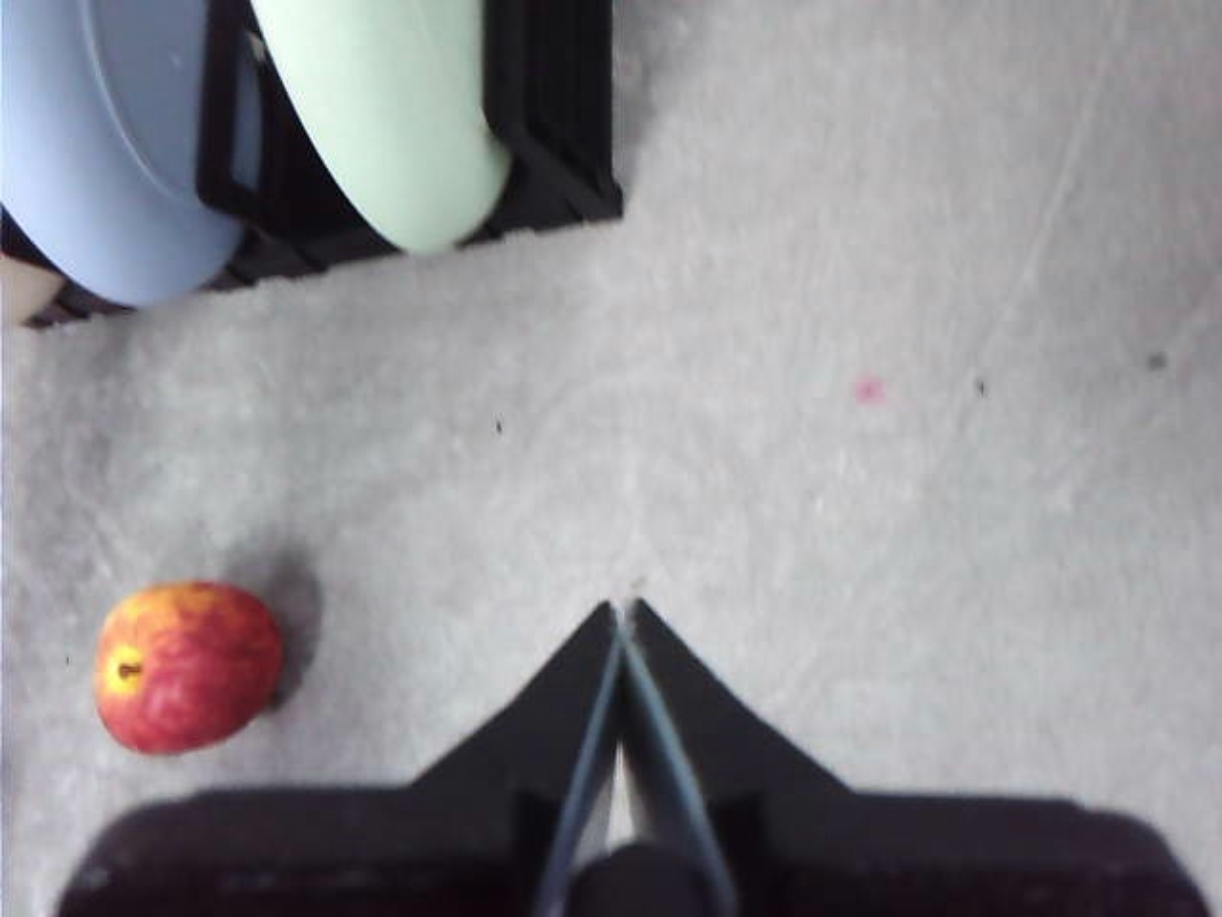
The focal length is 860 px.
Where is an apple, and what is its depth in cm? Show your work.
Location: (186, 665)
Edges: (189, 581), (189, 751)
Apparent size = 751 − 581 = 170 px
Physical size ≈ 7.2 cm
Depth = focal length × physical size ÷ apparent size = 860 × 7.2 ÷ 170 = 36.4 cm
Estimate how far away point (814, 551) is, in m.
0.312
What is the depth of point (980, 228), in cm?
30.2
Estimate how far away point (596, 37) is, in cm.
36.3
